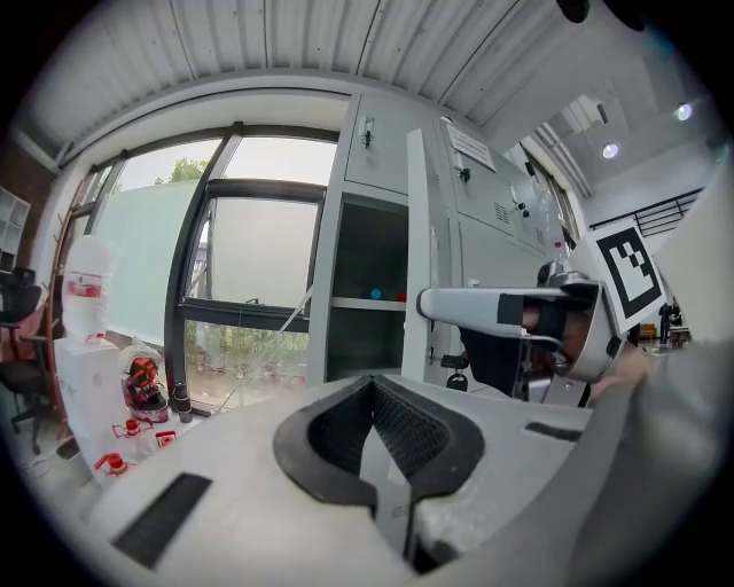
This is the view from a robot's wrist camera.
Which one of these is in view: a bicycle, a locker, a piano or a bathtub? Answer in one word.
Locker
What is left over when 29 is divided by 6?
A remainder of 5
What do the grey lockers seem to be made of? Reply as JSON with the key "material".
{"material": "metal"}
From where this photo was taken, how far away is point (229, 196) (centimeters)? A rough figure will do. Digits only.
92
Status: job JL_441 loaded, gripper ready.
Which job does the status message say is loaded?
Job JL_441
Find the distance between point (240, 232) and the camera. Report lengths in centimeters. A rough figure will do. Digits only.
99
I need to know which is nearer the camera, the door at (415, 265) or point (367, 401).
point (367, 401)
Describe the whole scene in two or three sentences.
A fisheye view shows a room with a row of grey metal lockers, one of them standing open, beside large dark-framed windows. A water dispenser with a big bottle on top stands to the left, with red-capped containers on the floor nearby. In the foreground are pale gripper parts with black textured pads, and a black-and-white square marker is visible on the right.
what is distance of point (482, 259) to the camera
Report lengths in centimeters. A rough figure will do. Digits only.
40
